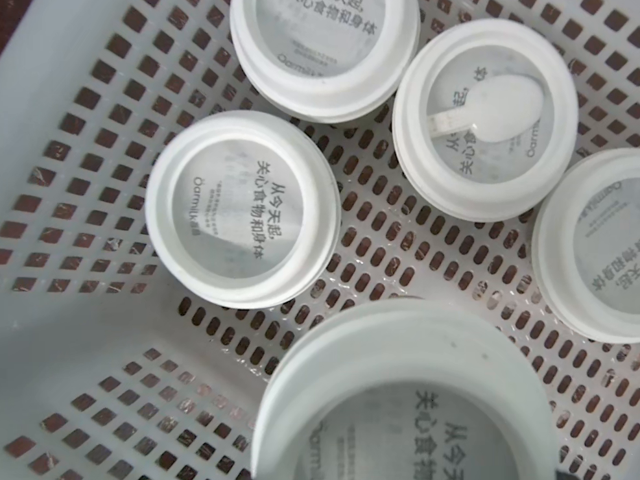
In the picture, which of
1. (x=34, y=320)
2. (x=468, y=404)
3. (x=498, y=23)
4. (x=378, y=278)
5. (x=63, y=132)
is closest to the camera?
(x=468, y=404)

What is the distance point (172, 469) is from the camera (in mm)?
199

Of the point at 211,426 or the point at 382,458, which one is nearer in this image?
the point at 382,458

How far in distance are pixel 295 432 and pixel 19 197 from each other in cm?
13.8

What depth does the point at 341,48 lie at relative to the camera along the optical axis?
0.17 metres

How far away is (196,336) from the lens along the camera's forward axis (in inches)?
10.26

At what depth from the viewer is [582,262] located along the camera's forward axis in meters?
0.15

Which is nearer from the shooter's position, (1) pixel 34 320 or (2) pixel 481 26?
(2) pixel 481 26

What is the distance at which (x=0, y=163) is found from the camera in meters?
0.17

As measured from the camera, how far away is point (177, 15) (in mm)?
186

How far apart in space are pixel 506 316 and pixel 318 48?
0.534 ft

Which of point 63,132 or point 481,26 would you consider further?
point 63,132

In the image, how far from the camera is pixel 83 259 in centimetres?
21.2

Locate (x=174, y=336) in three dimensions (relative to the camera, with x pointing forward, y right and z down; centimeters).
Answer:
(26.1, -7.5, 5.0)

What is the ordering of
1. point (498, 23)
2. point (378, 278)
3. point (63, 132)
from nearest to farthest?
point (498, 23) → point (63, 132) → point (378, 278)

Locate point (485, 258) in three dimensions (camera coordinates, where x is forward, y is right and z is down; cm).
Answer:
(22.8, 9.2, 0.9)

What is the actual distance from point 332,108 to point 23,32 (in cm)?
9.9

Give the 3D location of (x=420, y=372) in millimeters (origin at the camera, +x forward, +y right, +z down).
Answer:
(85, 20, 25)

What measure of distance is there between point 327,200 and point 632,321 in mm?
124

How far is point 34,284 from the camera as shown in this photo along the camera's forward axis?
0.20 metres

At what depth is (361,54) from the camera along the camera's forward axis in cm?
16.6

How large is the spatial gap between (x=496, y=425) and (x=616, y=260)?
0.11m

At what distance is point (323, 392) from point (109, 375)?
166 millimetres
